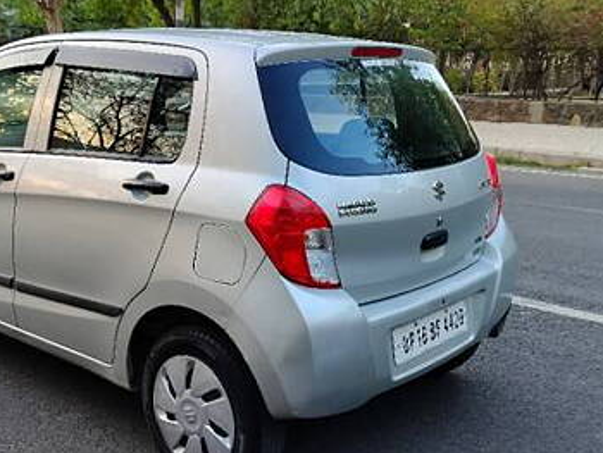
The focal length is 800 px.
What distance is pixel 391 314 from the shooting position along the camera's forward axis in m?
2.87

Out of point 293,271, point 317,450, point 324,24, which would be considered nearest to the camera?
point 293,271

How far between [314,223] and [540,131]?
1599 cm

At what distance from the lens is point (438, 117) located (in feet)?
11.1

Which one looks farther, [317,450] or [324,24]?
[324,24]

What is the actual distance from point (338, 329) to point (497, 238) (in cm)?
126

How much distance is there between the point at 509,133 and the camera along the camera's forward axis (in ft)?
56.2

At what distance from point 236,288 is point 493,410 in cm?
155

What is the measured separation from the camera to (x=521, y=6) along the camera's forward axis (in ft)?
66.8

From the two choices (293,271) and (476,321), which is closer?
(293,271)

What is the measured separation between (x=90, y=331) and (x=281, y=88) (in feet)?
4.18

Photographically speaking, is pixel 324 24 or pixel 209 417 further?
pixel 324 24

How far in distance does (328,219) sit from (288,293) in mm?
287

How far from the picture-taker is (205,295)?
2.79m

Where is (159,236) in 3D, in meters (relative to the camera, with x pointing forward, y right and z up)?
(2.94, -0.53, -0.04)

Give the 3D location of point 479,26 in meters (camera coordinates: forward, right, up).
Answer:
(21.38, 4.67, 5.25)

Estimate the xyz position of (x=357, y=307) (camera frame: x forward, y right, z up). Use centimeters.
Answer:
(278, 19, -28)

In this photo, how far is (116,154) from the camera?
316 cm

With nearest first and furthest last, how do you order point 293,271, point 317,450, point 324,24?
point 293,271
point 317,450
point 324,24

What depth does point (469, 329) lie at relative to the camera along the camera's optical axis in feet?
11.0

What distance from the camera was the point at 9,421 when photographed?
134 inches

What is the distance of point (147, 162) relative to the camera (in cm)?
305

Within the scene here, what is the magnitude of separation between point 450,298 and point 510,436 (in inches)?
28.0
